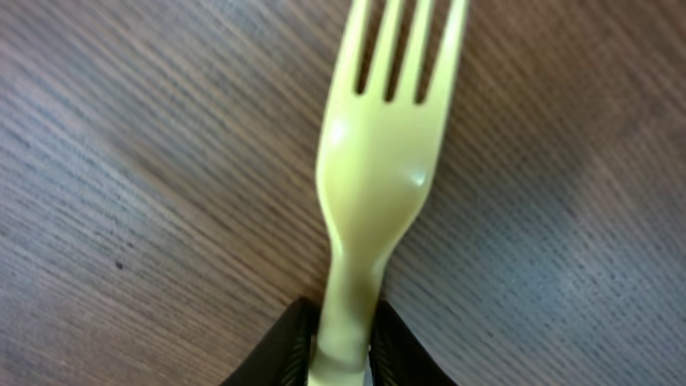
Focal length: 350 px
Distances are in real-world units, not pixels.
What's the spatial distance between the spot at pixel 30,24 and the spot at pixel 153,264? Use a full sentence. Measured in 3D, the distance from the spot at pixel 30,24 to the spot at pixel 153,264 is 6.0cm.
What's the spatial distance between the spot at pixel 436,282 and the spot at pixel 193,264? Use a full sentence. Measured in 3D, the distance from the spot at pixel 436,282 to the spot at pixel 193,264 is 6.6cm.
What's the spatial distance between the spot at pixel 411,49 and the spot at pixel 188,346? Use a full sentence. Measured in 3D, the distance from the spot at pixel 411,49 to the spot at pixel 188,346 is 10.2cm.
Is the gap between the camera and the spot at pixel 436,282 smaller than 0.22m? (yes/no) yes
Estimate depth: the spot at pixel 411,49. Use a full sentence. In this image, the depth of the spot at pixel 411,49 is roughly 7.0cm.
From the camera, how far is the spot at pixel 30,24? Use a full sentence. Looking through the camera, the spot at pixel 30,24 is about 7.3cm away.
